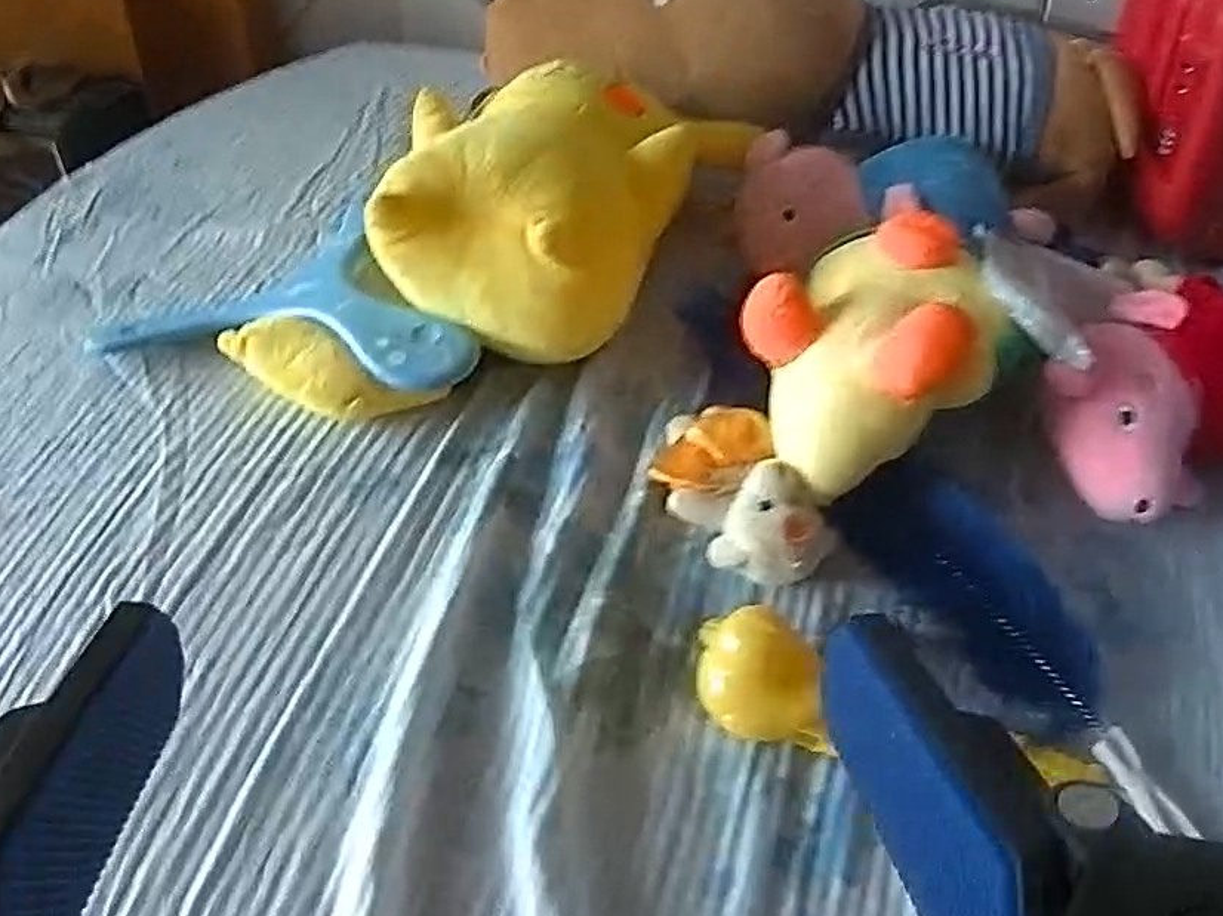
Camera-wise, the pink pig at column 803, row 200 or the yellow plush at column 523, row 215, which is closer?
Comparing the pink pig at column 803, row 200 with the yellow plush at column 523, row 215, the nearer to the camera is the yellow plush.
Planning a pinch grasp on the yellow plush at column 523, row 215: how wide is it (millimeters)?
The width of the yellow plush at column 523, row 215 is 141 mm.
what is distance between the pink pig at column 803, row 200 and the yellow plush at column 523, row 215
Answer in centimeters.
The pink pig at column 803, row 200 and the yellow plush at column 523, row 215 are 18.9 cm apart.
